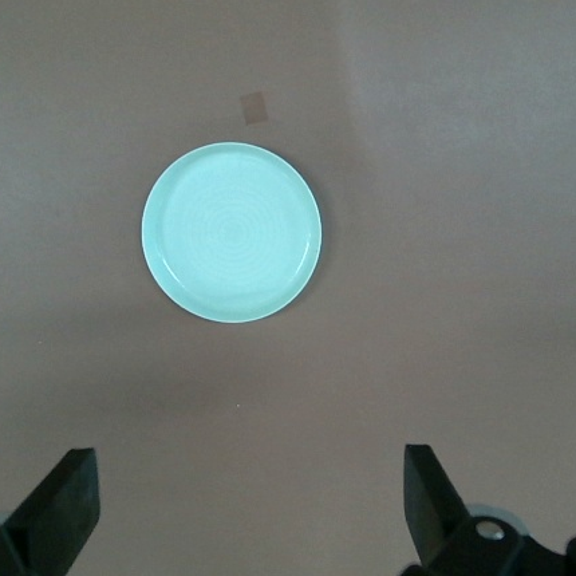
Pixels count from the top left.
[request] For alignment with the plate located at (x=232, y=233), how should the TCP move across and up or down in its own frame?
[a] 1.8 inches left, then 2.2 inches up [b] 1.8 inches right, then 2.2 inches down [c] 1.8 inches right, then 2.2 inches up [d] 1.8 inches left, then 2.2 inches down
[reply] [a]
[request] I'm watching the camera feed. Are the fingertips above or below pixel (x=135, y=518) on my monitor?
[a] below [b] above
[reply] [b]
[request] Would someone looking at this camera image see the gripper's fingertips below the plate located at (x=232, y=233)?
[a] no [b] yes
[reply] [b]
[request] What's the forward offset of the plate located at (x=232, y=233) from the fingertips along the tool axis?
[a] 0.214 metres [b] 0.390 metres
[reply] [b]
